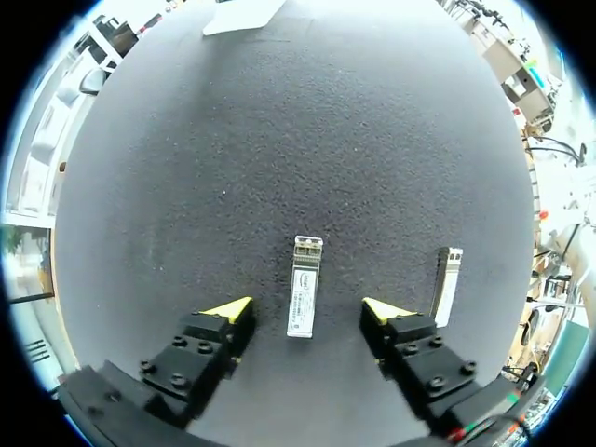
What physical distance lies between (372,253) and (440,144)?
105mm

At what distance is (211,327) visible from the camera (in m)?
0.064

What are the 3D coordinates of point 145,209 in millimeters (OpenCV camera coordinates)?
(-114, -13, 104)

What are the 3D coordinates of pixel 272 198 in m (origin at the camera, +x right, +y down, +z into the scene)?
(-0.020, -0.016, 0.109)

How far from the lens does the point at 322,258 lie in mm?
108

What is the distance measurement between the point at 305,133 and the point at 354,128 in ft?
0.107

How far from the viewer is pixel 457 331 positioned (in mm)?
106

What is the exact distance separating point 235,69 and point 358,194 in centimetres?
14.5

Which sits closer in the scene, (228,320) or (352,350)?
(228,320)

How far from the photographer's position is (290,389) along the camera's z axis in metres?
0.098

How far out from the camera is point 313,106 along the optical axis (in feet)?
0.378

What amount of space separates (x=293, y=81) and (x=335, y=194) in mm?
94

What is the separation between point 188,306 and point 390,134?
0.176 metres

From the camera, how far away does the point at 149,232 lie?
10.3 cm

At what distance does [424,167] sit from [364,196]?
54mm

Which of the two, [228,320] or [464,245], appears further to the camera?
[464,245]

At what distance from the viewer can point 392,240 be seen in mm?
110

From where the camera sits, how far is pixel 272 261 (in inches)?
4.17

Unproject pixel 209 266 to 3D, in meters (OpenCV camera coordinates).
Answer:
(-0.057, 0.023, 0.104)

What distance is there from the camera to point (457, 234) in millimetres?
113
